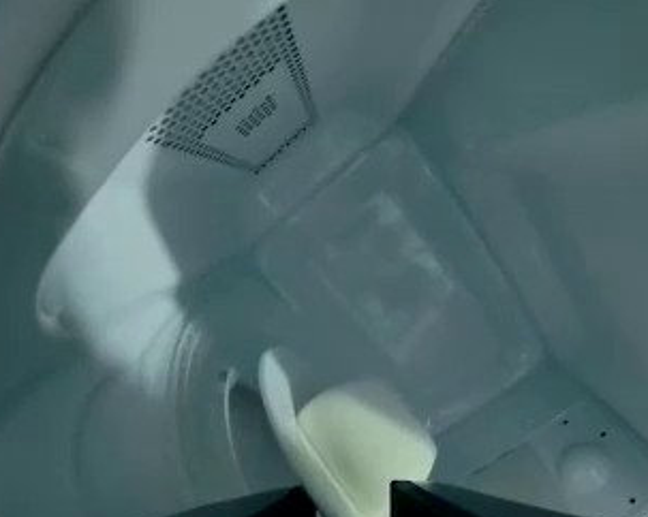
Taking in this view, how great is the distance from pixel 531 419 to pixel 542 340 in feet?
0.267

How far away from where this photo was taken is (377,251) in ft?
0.968

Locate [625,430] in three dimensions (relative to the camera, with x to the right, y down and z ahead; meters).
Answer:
(0.232, 0.120, 0.164)

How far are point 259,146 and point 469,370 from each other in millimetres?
281

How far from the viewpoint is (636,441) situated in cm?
15.1

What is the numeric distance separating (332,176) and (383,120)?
62 mm

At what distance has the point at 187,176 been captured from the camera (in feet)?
0.453

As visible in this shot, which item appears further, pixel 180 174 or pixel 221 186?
pixel 221 186

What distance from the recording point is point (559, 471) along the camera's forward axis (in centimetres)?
17.9

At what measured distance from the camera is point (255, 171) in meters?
0.215

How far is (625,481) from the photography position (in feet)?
0.438

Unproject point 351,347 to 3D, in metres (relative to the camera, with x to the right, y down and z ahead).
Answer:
(0.026, 0.084, 0.300)

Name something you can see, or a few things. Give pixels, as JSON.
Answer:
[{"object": "white round bowl", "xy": [364, 447]}]

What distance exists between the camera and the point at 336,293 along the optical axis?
299mm

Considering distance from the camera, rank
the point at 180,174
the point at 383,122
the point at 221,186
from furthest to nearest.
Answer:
the point at 383,122
the point at 221,186
the point at 180,174

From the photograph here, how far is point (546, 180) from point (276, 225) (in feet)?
0.675

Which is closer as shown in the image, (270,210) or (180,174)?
(180,174)

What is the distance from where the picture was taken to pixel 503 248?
0.259 metres
